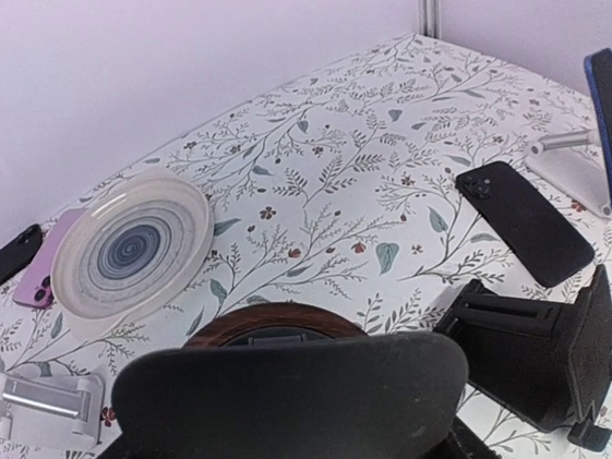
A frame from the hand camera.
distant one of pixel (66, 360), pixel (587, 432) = pixel (66, 360)
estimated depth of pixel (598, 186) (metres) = 0.307
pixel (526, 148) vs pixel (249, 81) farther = pixel (249, 81)
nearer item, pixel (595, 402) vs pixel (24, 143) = pixel (595, 402)
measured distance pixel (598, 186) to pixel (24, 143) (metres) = 0.666
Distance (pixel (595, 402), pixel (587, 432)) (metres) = 0.020
